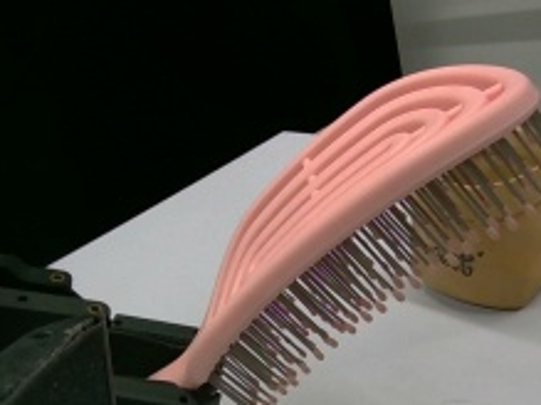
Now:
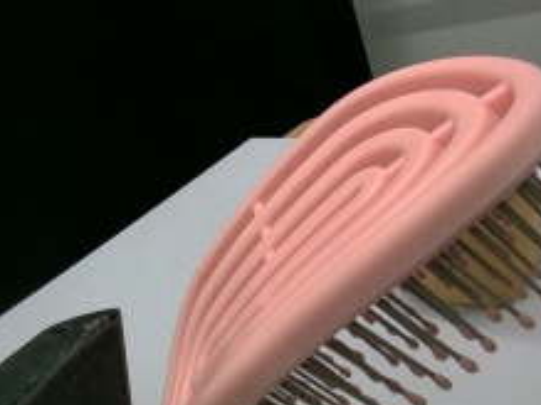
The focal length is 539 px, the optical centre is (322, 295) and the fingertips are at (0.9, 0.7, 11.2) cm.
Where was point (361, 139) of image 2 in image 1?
[394, 115]
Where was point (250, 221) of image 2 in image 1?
[300, 171]
